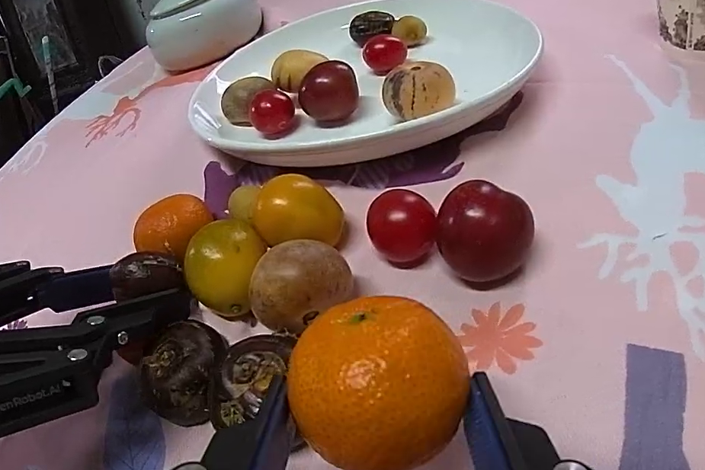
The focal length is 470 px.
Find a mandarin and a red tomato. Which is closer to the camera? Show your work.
Mandarin: at (378, 373), depth ~ 9.9 cm
Red tomato: at (398, 215), depth ~ 19.7 cm
Comparison: 9.9 < 19.7
Closer: mandarin
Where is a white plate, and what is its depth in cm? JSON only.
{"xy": [488, 43], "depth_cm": 32.5}
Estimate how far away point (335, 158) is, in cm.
23.8
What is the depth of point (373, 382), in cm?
9.8
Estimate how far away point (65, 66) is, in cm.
122.8
